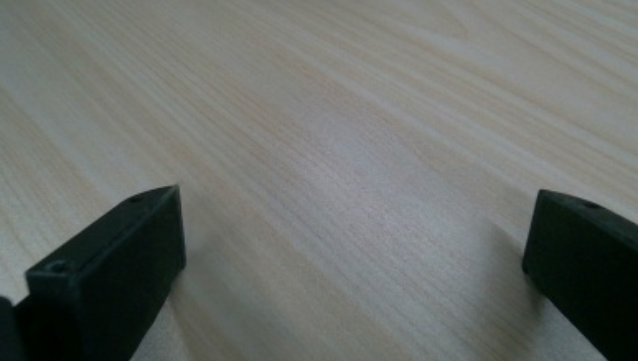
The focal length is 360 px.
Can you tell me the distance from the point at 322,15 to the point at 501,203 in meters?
0.10

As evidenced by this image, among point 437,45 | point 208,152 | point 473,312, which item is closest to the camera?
point 473,312

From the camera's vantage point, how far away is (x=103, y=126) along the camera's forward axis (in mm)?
119

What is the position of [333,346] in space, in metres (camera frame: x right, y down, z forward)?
(0.004, 0.042, 0.090)

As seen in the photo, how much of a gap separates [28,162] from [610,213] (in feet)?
0.51

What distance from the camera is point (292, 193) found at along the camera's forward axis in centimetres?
10.8

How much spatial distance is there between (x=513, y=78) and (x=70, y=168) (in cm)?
15.3

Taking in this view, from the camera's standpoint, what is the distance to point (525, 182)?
11.0 cm

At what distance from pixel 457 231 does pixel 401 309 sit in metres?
0.03

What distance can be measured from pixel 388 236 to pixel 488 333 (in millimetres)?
35

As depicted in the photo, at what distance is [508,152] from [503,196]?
0.02 meters

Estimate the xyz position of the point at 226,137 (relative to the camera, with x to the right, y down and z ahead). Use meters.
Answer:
(-0.030, -0.014, 0.117)

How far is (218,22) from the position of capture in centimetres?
14.1

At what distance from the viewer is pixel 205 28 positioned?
139mm

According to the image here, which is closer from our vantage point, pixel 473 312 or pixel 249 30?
pixel 473 312

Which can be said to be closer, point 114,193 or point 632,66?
point 114,193

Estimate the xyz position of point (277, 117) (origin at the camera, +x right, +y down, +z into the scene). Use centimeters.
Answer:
(-1.4, -2.1, 12.0)

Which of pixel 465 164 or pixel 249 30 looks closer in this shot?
pixel 465 164

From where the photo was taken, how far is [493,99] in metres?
0.12

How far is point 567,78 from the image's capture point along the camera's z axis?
0.419 feet

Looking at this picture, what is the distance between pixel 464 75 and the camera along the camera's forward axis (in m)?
0.13

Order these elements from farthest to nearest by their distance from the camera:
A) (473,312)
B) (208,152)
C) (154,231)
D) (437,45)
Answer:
1. (437,45)
2. (208,152)
3. (473,312)
4. (154,231)

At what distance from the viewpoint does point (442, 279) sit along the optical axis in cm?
9.7
